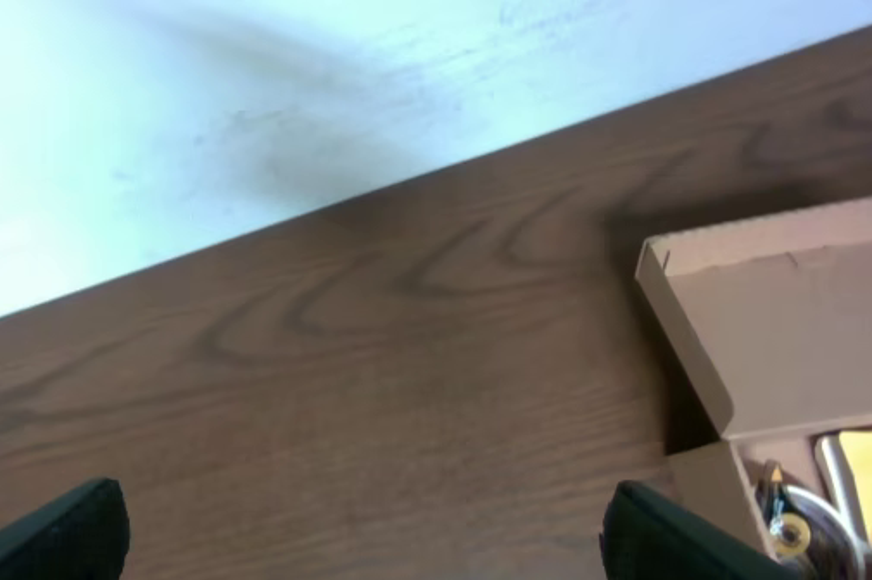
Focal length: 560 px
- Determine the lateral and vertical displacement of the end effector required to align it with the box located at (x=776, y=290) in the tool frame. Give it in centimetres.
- The sideways and vertical offset from the gripper's axis to the box located at (x=776, y=290) is 29.8 centimetres right and 9.0 centimetres down.
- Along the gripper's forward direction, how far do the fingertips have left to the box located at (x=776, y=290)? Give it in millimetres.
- It's 294 millimetres.
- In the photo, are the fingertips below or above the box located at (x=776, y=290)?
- In the photo, the fingertips are below the box located at (x=776, y=290).
